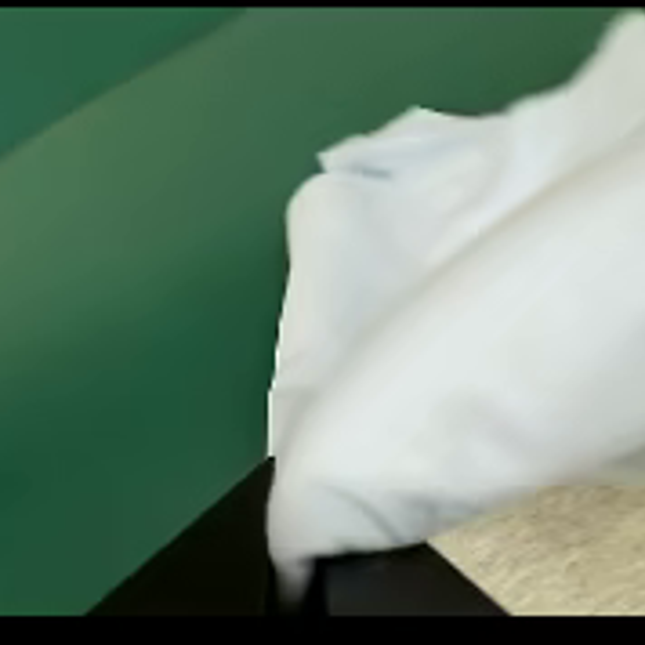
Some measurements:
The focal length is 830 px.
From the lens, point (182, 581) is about 11 centimeters away.
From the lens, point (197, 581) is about 11 centimeters away.
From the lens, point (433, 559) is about 12 centimeters away.
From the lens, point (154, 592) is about 11 centimeters away.
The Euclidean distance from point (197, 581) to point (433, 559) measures 3 centimeters.
